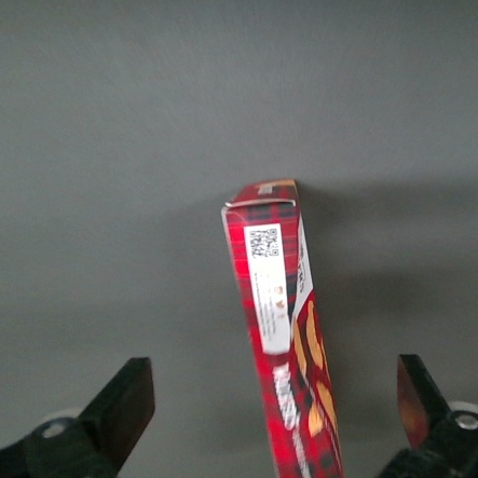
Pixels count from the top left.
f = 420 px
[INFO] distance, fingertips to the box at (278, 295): 6.2 cm
